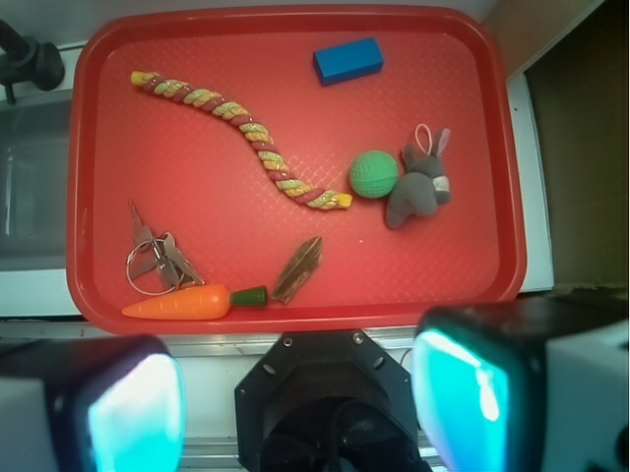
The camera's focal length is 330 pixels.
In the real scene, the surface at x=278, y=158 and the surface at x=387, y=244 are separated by 0.123 metres, point to point.
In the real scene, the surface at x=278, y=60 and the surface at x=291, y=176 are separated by 0.115 metres, point to point.
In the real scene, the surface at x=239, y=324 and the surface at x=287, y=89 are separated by 0.215 metres, point to point.
